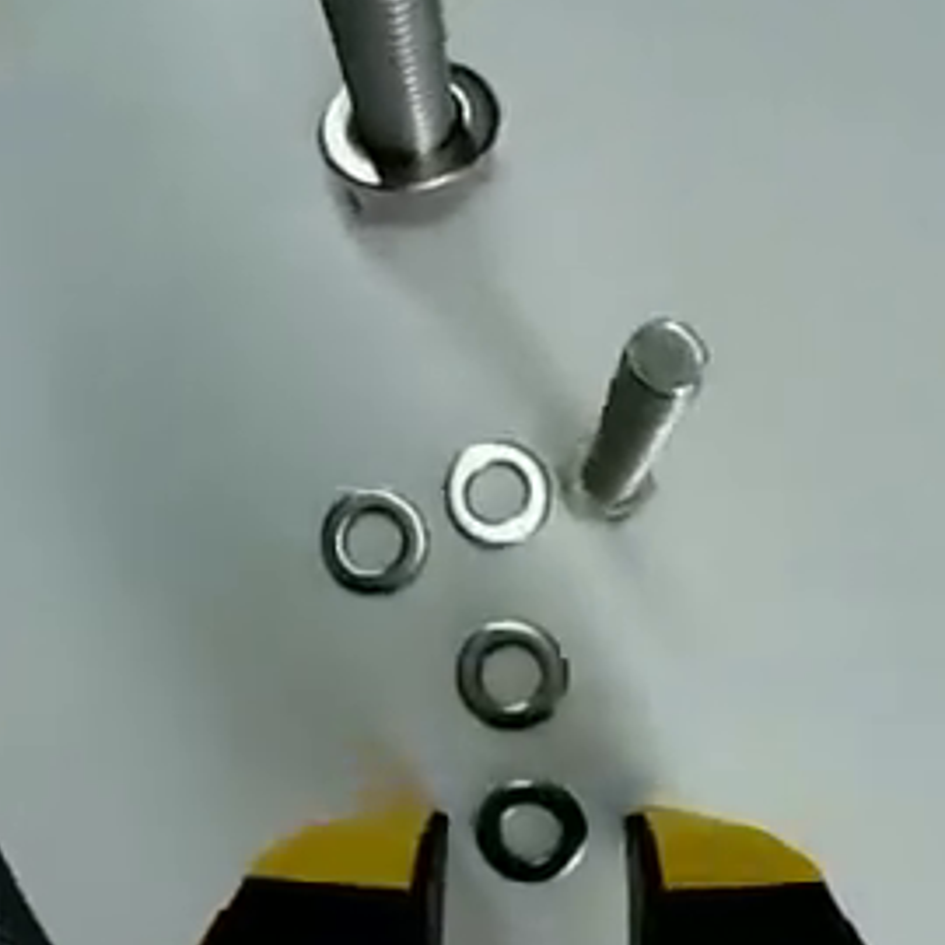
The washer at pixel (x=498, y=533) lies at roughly 13.6 cm from the camera.
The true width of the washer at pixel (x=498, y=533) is 2.0 cm.
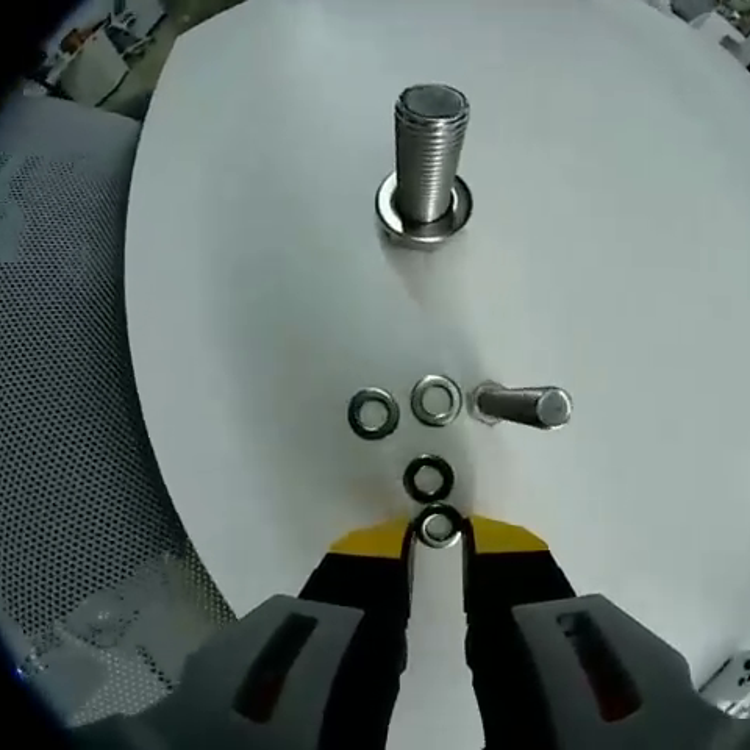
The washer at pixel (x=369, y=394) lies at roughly 12.7 cm from the camera.
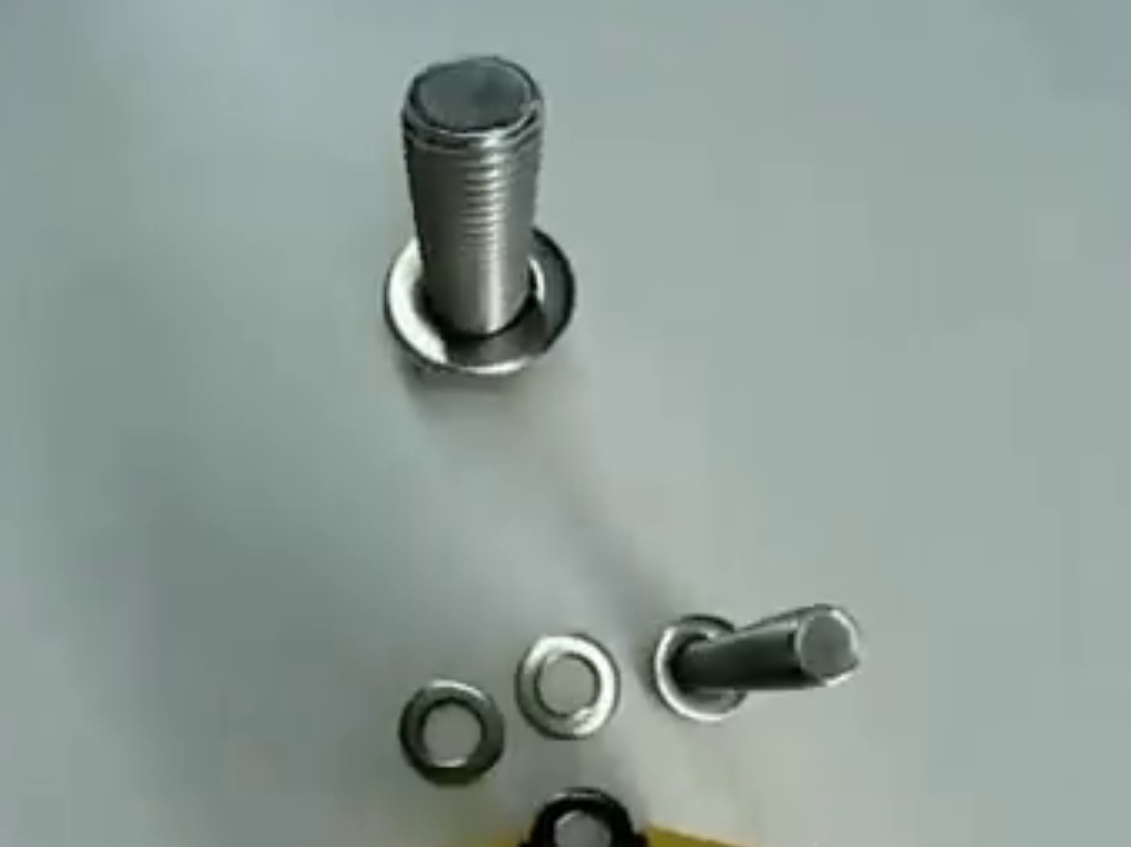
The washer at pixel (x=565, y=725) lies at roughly 13.1 cm from the camera.
